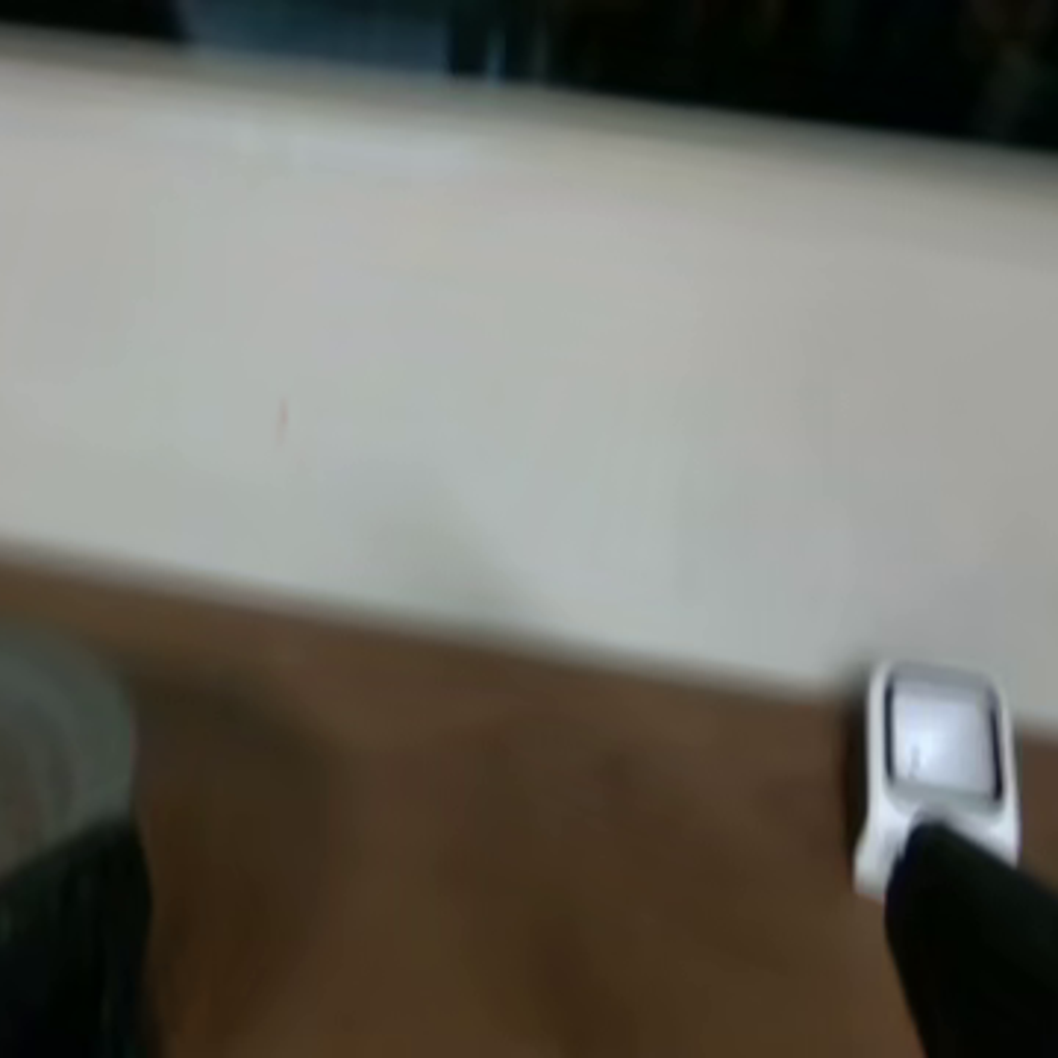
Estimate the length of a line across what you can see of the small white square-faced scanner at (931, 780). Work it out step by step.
Real size: about 9.1 cm
Edges: (865, 780), (1015, 780)
Size in pixels = 1015 - 865 = 150 px
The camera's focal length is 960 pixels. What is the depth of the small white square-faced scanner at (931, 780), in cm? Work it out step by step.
Depth = focal length * real size / size in pixels = 960 * 9.1 / 150 = 58.2 cm
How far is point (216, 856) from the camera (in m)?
0.588
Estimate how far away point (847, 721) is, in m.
0.706
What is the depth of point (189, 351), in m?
0.620
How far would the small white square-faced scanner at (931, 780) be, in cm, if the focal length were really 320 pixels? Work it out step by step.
Depth = focal length * real size / size in pixels = 320 * 9.1 / 150 = 19.4 cm
